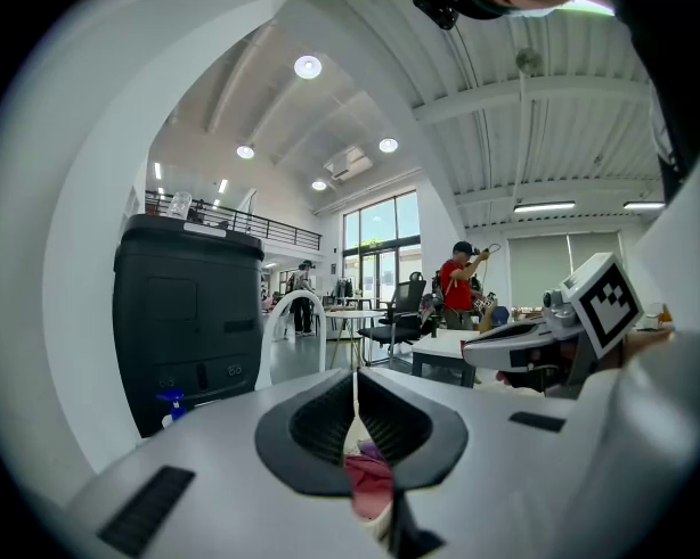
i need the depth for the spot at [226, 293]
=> about 50 cm
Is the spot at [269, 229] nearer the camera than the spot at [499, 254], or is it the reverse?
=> the spot at [499, 254]
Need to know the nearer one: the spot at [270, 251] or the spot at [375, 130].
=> the spot at [375, 130]
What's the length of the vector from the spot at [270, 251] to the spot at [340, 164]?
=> about 360 cm
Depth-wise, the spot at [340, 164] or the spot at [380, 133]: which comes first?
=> the spot at [380, 133]
